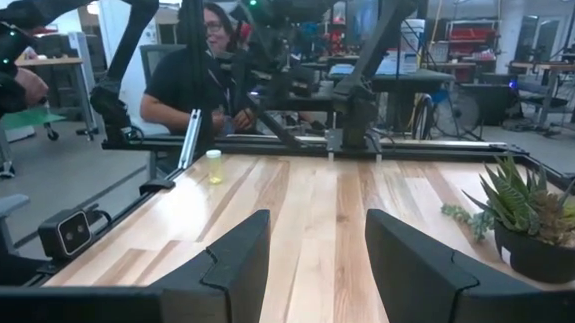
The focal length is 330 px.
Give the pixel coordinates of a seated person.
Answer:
(171, 82)

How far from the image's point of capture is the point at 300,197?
574 millimetres

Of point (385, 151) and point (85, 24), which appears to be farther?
point (85, 24)

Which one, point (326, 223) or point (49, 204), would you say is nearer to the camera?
point (326, 223)

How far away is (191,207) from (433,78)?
1105 millimetres

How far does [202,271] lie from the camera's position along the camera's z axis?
63mm

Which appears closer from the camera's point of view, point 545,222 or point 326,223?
point 545,222

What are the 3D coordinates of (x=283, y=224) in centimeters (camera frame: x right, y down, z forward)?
(-0.6, 9.4, 48.4)

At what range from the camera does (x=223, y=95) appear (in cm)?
78.9

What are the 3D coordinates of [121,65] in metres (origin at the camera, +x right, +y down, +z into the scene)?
(-0.399, -0.231, 0.781)

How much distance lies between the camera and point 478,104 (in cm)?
365.5

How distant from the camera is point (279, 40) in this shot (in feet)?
1.897

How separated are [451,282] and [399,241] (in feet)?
0.066

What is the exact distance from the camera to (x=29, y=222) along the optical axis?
2.201 metres

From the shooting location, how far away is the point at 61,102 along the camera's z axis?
378.1 cm

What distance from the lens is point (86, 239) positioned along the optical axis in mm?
421

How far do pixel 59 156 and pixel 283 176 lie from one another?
148.55 inches

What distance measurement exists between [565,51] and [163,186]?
15.236 ft
